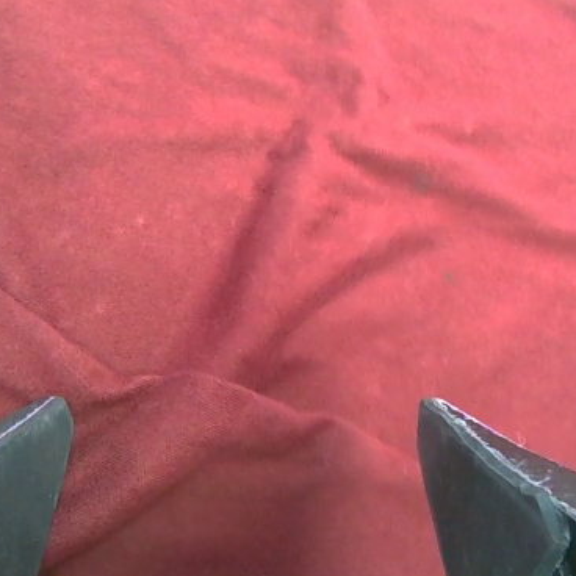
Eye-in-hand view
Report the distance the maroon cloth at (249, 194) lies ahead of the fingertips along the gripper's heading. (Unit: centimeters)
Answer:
Something like 6.8 centimeters.
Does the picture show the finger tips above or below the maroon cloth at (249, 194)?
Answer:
In the picture, the finger tips are below the maroon cloth at (249, 194).
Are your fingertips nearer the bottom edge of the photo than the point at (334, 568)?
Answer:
No.
